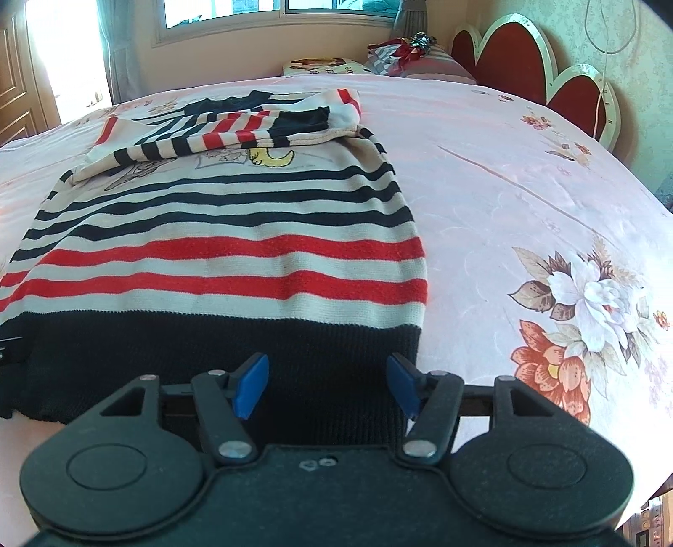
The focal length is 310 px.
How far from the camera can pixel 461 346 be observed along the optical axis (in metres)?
0.18

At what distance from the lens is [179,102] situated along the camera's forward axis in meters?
0.51

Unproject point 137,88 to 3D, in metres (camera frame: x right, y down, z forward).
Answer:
(-1.278, -1.318, 1.482)

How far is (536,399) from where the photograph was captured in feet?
0.23

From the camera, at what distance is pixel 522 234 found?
0.25 meters

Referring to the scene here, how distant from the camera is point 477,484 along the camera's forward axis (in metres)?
0.04

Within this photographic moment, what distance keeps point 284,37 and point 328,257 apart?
2.02 m

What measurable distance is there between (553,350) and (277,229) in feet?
0.74

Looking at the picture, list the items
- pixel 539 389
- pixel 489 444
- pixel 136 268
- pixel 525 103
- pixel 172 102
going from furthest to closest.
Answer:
1. pixel 525 103
2. pixel 172 102
3. pixel 136 268
4. pixel 539 389
5. pixel 489 444

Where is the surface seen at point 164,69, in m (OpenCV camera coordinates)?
(-1.096, -1.444, 1.492)

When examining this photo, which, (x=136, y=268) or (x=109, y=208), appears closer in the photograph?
(x=136, y=268)

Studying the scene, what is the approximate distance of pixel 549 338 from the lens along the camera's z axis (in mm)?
183

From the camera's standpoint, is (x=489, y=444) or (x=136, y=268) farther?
(x=136, y=268)

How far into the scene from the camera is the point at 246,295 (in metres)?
0.20

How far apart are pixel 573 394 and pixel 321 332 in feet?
0.58

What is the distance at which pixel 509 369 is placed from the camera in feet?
0.55

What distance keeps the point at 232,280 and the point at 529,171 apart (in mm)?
393

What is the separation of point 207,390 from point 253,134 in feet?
1.10

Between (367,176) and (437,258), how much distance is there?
0.12 metres

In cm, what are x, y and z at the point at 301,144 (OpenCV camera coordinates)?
(-3.3, -16.6, 33.9)

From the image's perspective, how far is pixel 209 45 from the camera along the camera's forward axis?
1448 millimetres

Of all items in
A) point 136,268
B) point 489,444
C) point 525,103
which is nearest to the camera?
point 489,444
